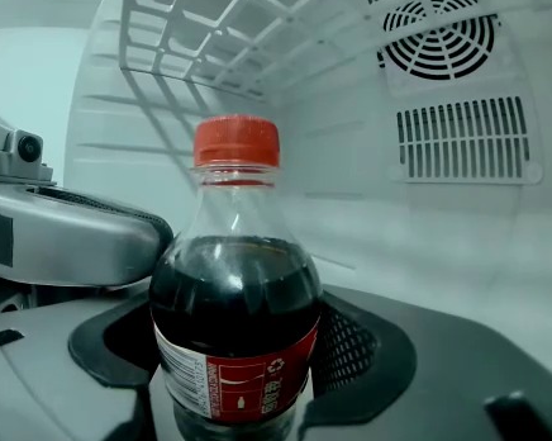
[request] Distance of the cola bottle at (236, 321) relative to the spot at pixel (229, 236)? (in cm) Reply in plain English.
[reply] The distance from the spot at pixel (229, 236) to the cola bottle at (236, 321) is 3.8 centimetres.
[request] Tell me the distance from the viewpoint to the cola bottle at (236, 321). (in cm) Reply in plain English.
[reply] The cola bottle at (236, 321) appears at a camera distance of 7.9 centimetres.
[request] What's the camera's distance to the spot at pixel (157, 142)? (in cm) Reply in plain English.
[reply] The depth of the spot at pixel (157, 142) is 12.9 centimetres.
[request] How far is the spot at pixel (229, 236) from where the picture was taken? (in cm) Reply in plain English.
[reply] From the lens, the spot at pixel (229, 236) is about 8.7 centimetres away.
